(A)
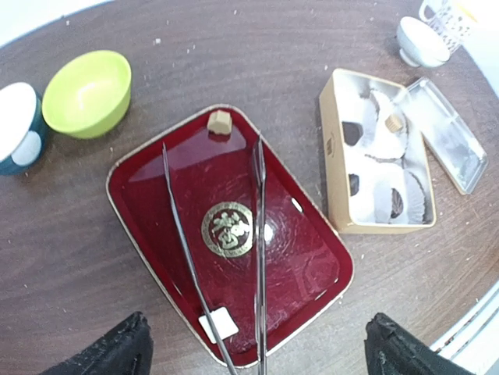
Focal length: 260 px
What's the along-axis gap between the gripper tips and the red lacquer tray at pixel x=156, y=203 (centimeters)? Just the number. 16.6
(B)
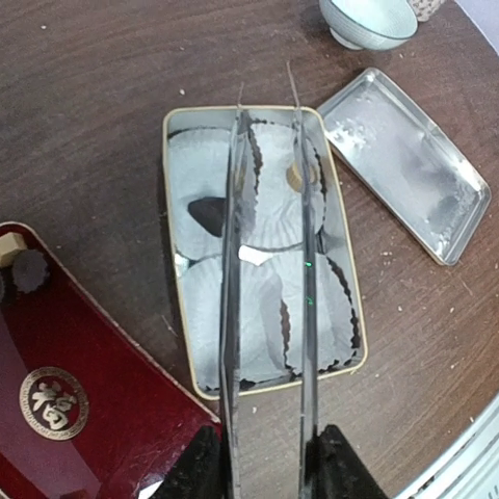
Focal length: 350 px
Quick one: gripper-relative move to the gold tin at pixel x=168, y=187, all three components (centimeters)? 6.3 to the left / 4.1 up / 14.6 forward
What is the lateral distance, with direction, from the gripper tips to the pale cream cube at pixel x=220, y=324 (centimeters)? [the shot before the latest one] 3.5 to the left
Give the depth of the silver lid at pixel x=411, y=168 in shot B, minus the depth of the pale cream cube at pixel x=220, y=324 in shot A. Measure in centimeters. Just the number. 10.1
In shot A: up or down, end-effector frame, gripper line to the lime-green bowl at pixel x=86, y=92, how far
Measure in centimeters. 9.4 up
